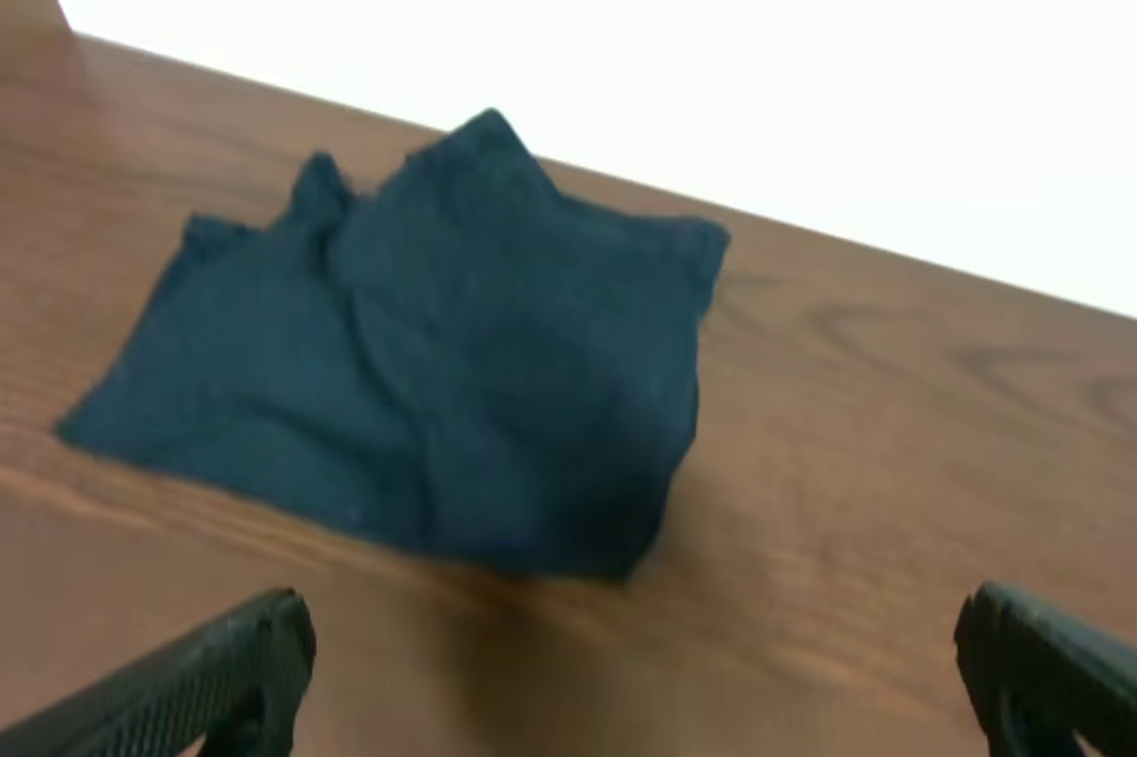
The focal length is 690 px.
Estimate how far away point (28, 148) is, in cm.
44.6
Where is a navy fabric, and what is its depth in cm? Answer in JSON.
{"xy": [410, 357], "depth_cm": 34.5}
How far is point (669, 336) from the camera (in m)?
0.39
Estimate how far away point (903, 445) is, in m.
0.42
